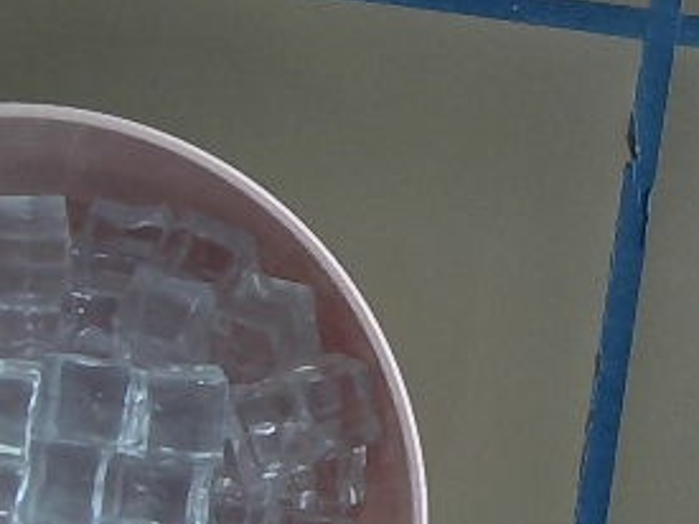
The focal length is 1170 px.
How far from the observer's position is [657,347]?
36.6cm

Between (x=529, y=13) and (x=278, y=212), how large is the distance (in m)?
0.130

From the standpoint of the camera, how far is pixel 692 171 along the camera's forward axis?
1.204ft

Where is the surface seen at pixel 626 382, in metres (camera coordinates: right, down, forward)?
(0.088, 0.039, 0.367)

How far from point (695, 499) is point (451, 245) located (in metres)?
0.113

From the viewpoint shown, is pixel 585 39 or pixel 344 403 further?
pixel 585 39

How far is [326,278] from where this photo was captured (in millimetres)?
310

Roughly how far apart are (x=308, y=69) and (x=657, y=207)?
4.77 inches

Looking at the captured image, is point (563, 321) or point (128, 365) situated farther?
point (563, 321)

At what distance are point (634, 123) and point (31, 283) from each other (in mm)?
187

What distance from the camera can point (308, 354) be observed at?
336mm

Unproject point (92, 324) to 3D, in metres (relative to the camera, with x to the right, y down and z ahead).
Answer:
(-0.070, 0.017, 0.342)

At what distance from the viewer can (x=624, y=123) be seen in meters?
0.371

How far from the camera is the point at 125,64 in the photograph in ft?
1.305

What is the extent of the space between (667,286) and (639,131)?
5.1 cm

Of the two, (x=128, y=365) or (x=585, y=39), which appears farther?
(x=585, y=39)

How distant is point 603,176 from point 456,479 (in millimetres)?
108

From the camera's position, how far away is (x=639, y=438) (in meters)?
0.366

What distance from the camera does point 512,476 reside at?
371 millimetres

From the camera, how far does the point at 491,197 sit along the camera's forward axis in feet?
1.236

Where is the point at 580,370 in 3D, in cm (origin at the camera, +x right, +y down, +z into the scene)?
(7.4, 3.5, 37.0)
